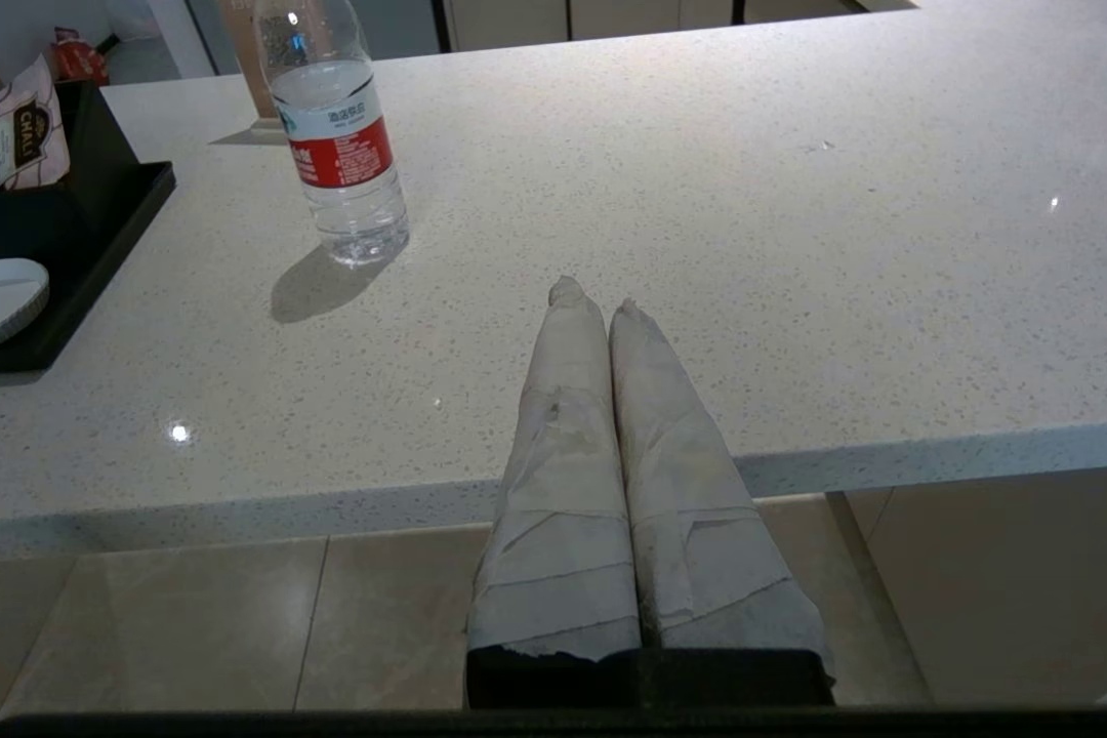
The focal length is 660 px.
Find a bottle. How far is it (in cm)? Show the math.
Pixel: (312, 47)
Endpoints: (288, 138), (381, 114)
Span in pixels = sqrt((381 - 288)^2 + (138 - 114)^2) = 96 px
Actual span: about 5.9 cm
Distance = focal length * actual span / span in pixels = 660 * 5.9 / 96 = 40.6 cm
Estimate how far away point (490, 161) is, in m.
0.560
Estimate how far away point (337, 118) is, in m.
0.397
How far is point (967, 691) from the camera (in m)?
0.911
